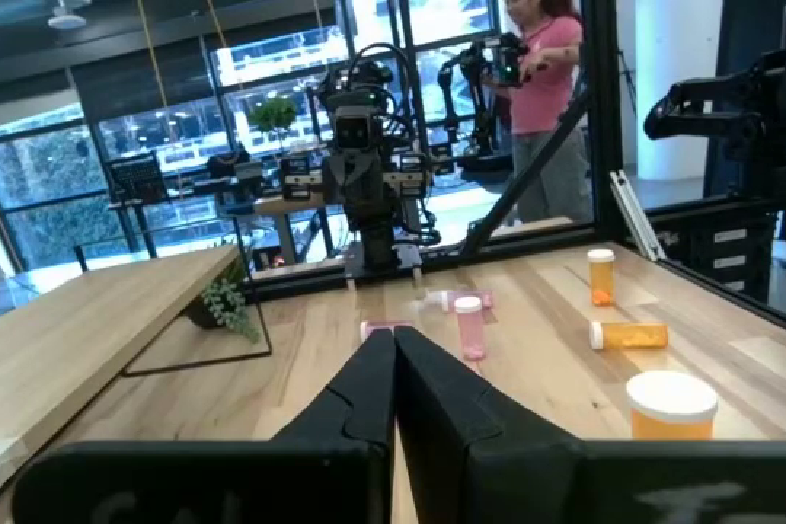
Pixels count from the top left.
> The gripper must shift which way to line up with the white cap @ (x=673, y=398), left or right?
right
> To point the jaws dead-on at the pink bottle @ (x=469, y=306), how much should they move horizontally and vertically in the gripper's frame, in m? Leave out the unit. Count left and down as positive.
-0.109, 0.140
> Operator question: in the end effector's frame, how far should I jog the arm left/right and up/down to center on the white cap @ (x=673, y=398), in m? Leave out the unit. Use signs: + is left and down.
-0.180, 0.110
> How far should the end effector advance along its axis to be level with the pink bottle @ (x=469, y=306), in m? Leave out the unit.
0.328
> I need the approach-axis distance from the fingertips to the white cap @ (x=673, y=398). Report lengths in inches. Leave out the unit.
5.3
